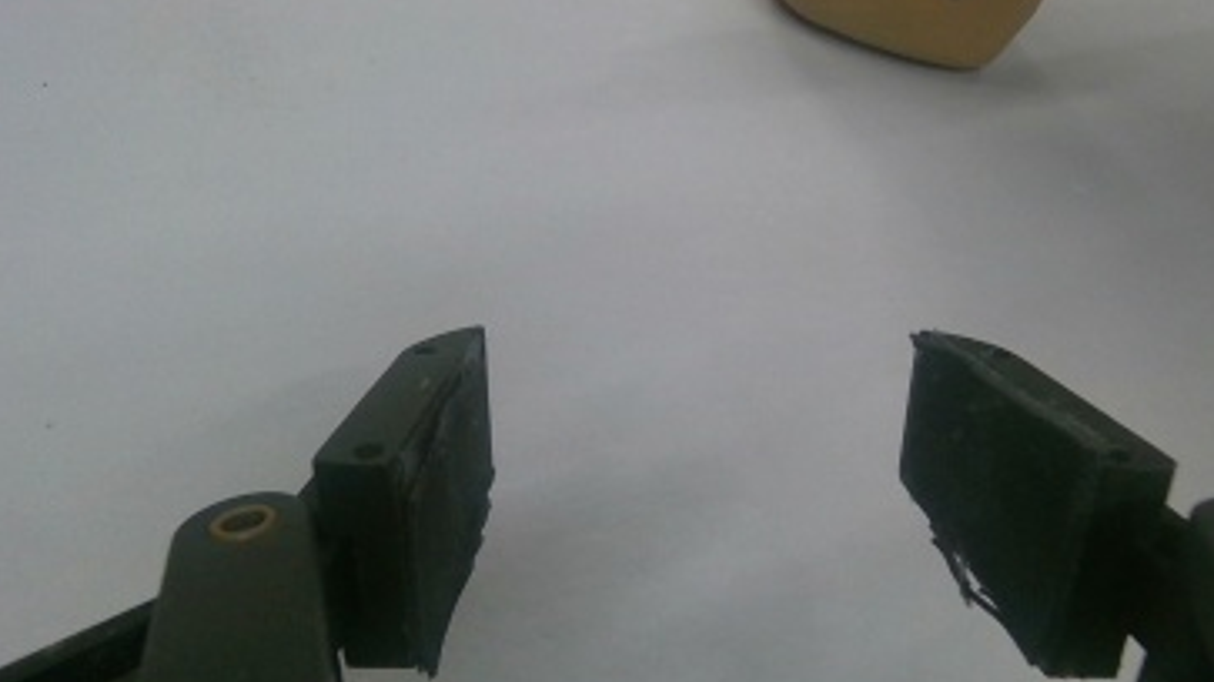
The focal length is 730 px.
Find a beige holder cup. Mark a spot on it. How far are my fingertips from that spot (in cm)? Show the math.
Where the fingertips would meet: at (691, 412), depth ~ 11.2 cm
Beige holder cup: at (938, 15), depth ~ 20.1 cm
Forward = object depth - fingertip depth = 20.1 - 11.2 = 8.9 cm
Right of the fingertips ~ 7.8 cm
Down from the fingertips ~ -10.6 cm
Straight-line distance = sqrt(forward**2 + right**2 + down**2) = sqrt(8.9**2 + 7.8**2 + (-10.6)**2) = 15.9 cm
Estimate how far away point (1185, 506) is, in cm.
14.2
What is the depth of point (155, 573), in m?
0.109
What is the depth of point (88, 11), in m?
0.173
